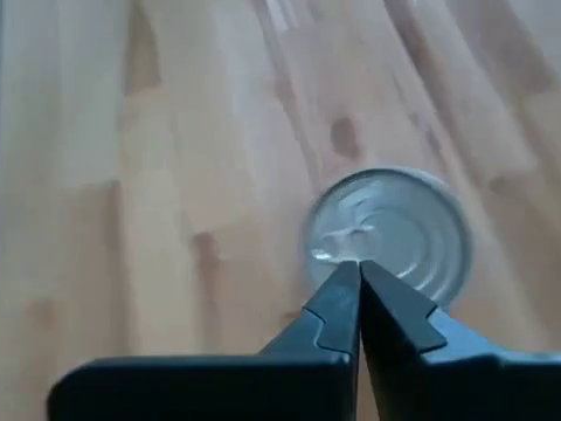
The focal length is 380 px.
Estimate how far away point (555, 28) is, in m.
0.273
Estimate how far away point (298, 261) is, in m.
0.227
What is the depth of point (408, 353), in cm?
6.2
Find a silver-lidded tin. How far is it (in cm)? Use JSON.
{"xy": [385, 220], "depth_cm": 20.0}
